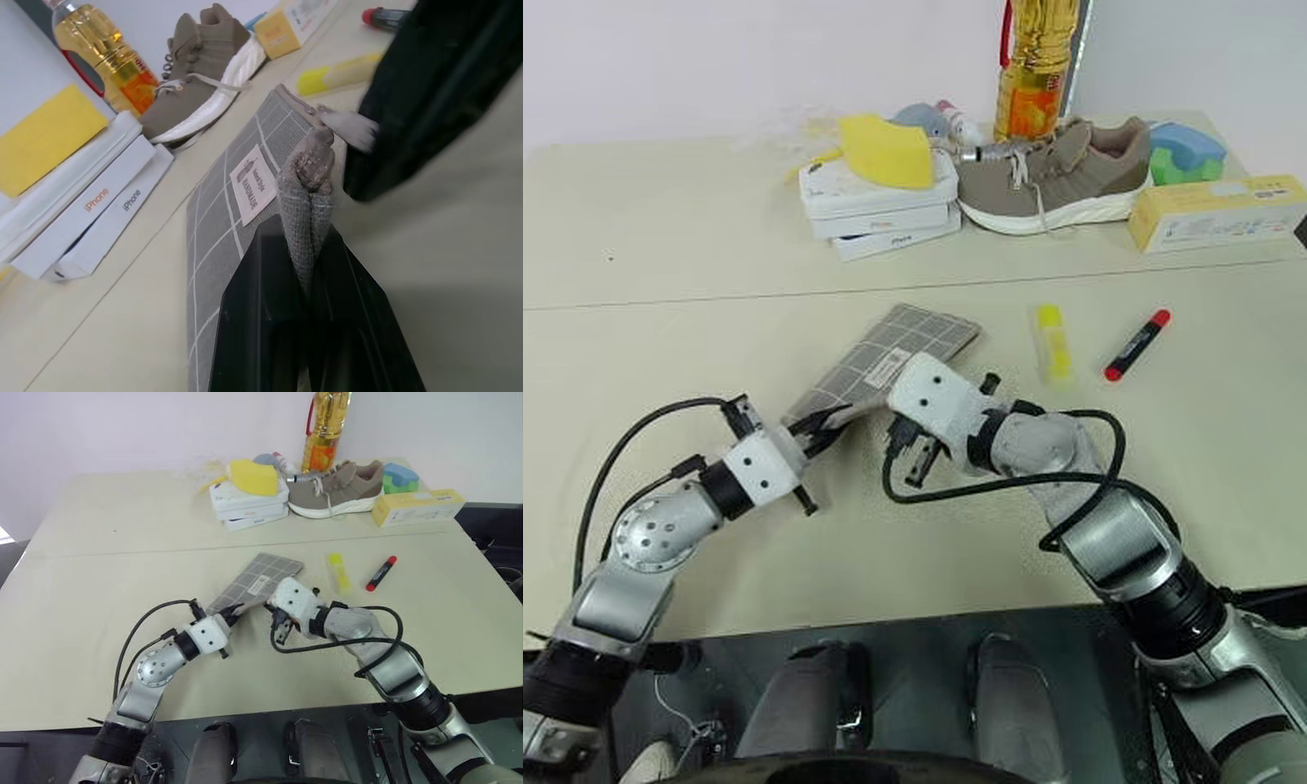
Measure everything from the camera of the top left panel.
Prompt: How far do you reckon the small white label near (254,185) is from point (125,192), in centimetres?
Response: Around 23.9 centimetres.

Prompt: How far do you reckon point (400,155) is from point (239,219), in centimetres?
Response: Around 7.7 centimetres.

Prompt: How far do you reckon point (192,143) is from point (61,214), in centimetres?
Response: Around 17.0 centimetres.

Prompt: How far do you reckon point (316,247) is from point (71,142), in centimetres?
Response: Around 32.3 centimetres.

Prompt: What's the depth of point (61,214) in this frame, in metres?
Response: 0.299 metres from the camera.

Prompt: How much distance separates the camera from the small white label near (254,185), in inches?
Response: The depth is 5.8 inches.

